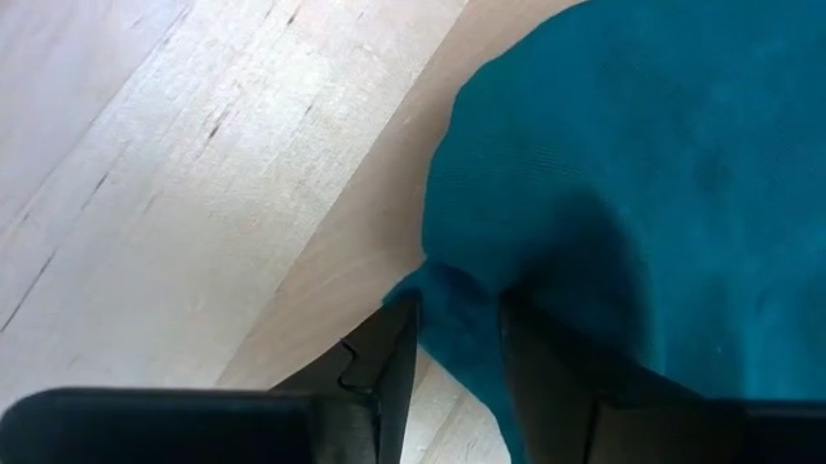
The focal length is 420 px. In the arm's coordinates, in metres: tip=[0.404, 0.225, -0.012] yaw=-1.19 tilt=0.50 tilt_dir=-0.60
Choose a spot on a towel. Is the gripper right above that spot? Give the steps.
Towel: at (454, 338)
Where the gripper would land: (455, 309)
Offset right in the image: about -0.006 m
Offset up in the image: about -0.004 m
Image right, in the arm's axes = (cos(yaw), sin(yaw)) = (cos(-1.19), sin(-1.19)) = (0.372, -0.928)
Image up, in the arm's axes = (-sin(yaw), cos(yaw)) = (0.928, 0.372)
Move = offset right * image right + offset up * image up = -0.006 * (0.372, -0.928) + (-0.004) * (0.928, 0.372) = (-0.006, 0.004) m
New position = tip + move = (0.404, 0.225) + (-0.006, 0.004) = (0.398, 0.229) m
Distance to move = sqrt((-0.006)^2 + 0.004^2) = 0.007 m
Lined up (within 0.02 m)? 0.007 < 0.02, so yes
